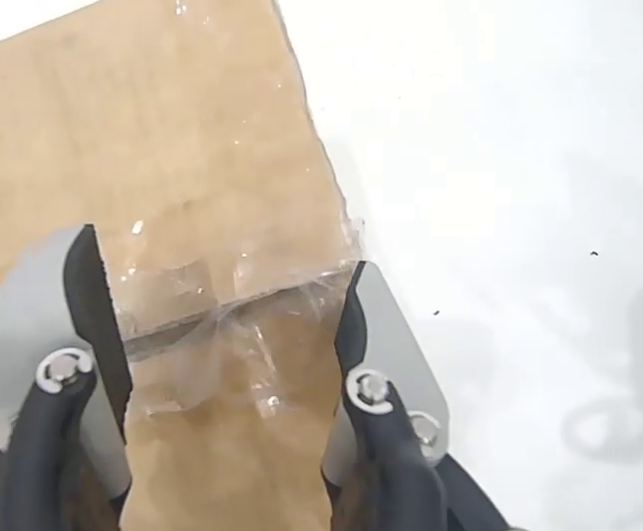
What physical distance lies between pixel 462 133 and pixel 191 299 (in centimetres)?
24.6

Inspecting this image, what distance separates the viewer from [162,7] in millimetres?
155

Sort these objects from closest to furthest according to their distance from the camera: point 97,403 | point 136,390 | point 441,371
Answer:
1. point 97,403
2. point 136,390
3. point 441,371

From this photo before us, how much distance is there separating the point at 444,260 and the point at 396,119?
96 millimetres

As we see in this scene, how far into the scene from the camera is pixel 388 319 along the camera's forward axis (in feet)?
0.370

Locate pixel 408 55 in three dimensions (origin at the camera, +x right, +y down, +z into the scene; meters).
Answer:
(0.057, -0.139, 0.334)

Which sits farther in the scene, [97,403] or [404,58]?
[404,58]

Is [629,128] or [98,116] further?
[629,128]

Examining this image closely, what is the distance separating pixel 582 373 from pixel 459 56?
211 mm

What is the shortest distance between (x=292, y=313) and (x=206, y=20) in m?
0.101

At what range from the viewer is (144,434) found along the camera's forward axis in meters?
0.132

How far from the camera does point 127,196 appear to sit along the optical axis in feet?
0.469

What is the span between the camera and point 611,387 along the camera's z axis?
0.306m

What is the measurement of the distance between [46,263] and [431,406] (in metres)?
0.086

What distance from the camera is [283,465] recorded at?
136mm

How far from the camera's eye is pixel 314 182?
14.3 centimetres

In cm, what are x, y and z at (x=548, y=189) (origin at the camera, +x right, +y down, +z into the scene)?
(13.8, -4.7, 32.3)

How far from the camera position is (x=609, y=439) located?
30.1 centimetres

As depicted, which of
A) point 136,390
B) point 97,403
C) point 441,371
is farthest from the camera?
point 441,371

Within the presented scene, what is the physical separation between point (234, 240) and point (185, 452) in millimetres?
64

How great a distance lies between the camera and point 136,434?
13.2 centimetres

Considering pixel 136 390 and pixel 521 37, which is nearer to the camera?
pixel 136 390

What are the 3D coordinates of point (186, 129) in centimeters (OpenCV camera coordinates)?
(-4.2, -4.3, 14.7)
